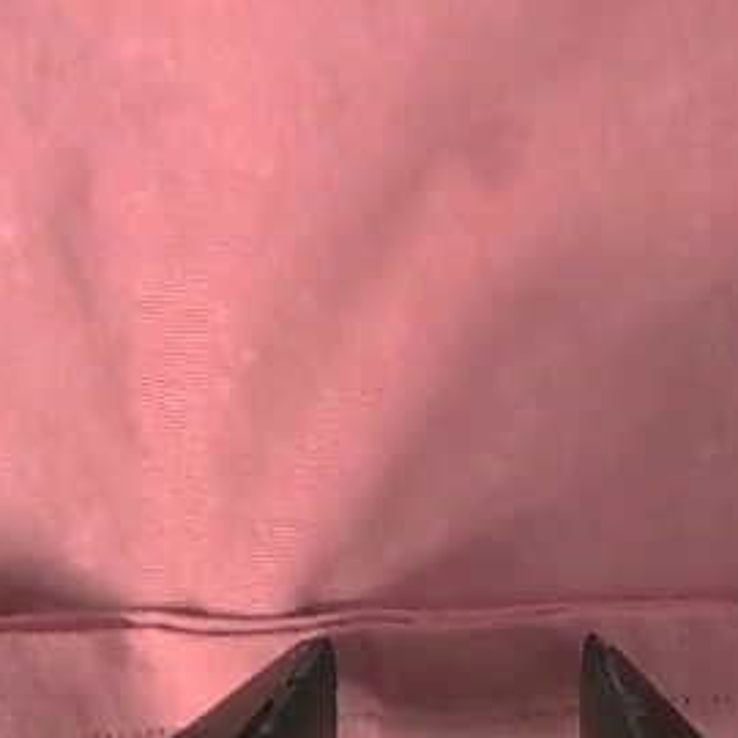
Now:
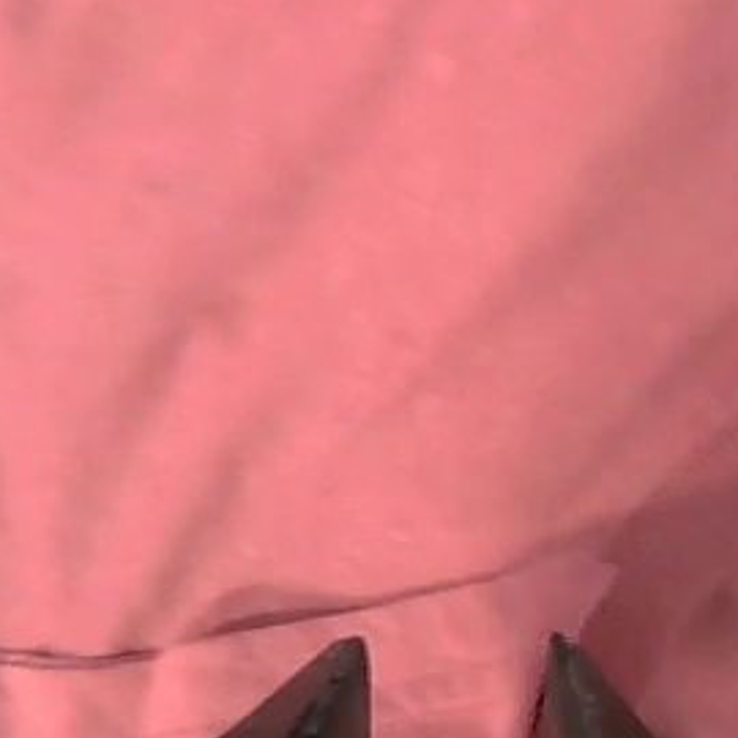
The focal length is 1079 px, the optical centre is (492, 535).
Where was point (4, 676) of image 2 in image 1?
[126, 635]
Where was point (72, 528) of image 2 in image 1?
[240, 438]
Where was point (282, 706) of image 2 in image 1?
on the gripper
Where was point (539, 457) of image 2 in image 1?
out of view
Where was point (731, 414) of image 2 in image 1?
out of view
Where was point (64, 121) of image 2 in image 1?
out of view
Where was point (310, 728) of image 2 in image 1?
on the gripper
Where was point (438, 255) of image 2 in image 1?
out of view
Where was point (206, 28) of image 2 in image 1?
out of view
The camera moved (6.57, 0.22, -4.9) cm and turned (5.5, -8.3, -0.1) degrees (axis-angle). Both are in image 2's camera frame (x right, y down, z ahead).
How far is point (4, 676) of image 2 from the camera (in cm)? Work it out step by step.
In image 1: (126, 635)
Lens distortion: small
With the camera's turn undone = (126, 635) rotated by (-5.5, 8.3, 0.1) degrees = (289, 735)
Parallax in x = 289 − 4 = 285 px
Pixels from centre = 289 − 492 = -203 px
Depth = (focal length × move right − pixels from centre × move ahead) / parallax = (1079 × 6.57 − (-203) × (-4.9)) / 285 = (7089.03 − 994.7) / 285 = 6094.33 / 285 = 21.4 cm
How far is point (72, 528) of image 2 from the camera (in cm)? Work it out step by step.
In image 1: (240, 438)
Lens distortion: small
With the camera's turn undone = (240, 438) rotated by (-5.5, 8.3, 0.1) degrees = (401, 543)
Parallax in x = 401 − 72 = 329 px
Pixels from centre = 401 − 492 = -91 px
Depth = (focal length × move right − pixels from centre × move ahead) / parallax = (1079 × 6.57 − (-91) × (-4.9)) / 329 = (7089.03 − 445.9) / 329 = 6643.13 / 329 = 20.2 cm
